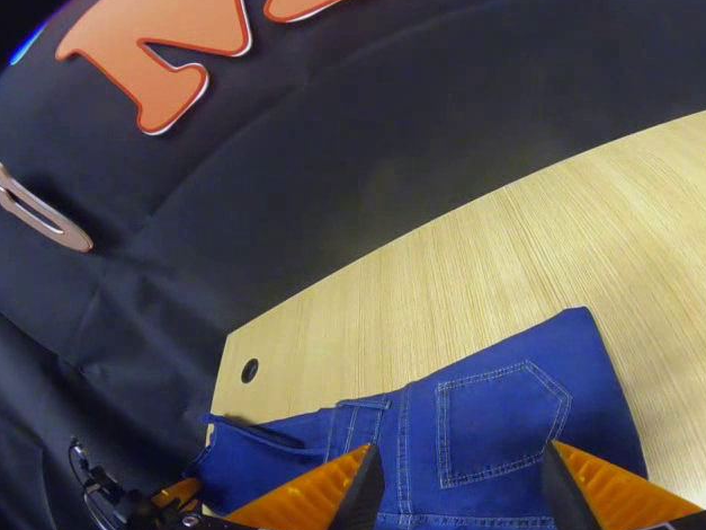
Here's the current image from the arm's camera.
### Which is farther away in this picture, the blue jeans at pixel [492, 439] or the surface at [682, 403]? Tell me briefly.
That would be the blue jeans at pixel [492, 439].

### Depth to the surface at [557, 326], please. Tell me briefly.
It's 11.5 inches away.

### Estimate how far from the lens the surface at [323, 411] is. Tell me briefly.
Maybe 16.8 inches.

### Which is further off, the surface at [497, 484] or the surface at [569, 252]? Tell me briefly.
The more distant is the surface at [569, 252].

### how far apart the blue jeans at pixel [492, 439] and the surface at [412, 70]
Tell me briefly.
Just about 16.9 inches.

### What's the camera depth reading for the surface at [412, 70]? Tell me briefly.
Close to 13.5 inches.

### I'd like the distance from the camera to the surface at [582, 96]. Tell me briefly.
About 13.8 inches from the camera.

